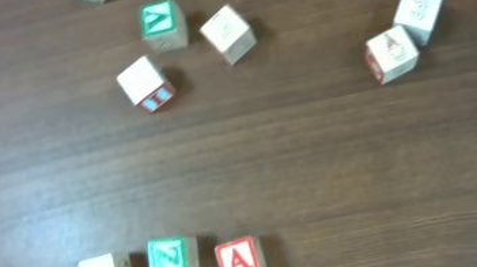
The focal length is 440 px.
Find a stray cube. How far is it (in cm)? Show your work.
Position in the image: (150, 92)
Edge pixels: (130, 67), (161, 105)
Size in pixels = √((161 - 130)² + (105 - 67)²) = 49 px
Physical size ≈ 3.9 cm
Distance from the camera = focal length × physical size / size in pixels = 440 × 3.9 / 49 = 35.0 cm
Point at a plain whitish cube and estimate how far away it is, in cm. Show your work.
Position in the image: (419, 7)
Edge pixels: (397, 10), (435, 22)
Size in pixels = √((435 - 397)² + (22 - 10)²) = 40 px
Physical size ≈ 3.2 cm
Distance from the camera = focal length × physical size / size in pixels = 440 × 3.2 / 40 = 35.2 cm
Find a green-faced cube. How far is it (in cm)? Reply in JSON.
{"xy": [171, 251], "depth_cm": 34.1}
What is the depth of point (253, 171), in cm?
37.2
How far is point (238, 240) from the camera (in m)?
0.337
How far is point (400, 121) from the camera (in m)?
0.364
